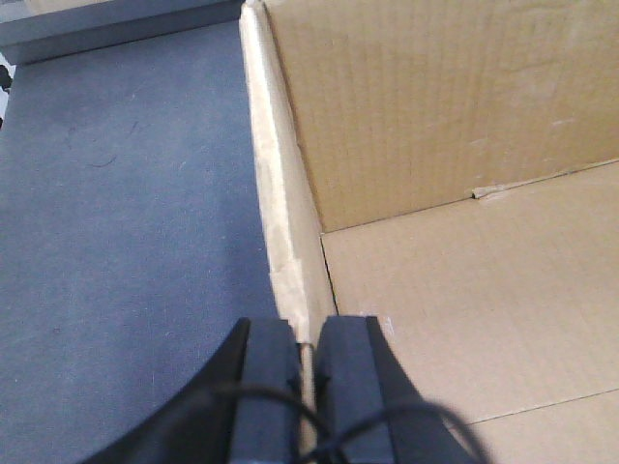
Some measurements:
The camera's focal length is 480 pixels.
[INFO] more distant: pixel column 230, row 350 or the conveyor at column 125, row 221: the conveyor at column 125, row 221
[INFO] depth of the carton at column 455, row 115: 282 mm
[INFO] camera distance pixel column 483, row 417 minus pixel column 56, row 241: -328 mm
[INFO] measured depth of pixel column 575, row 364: 275 mm
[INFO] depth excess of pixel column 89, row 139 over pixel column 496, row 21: 462 mm
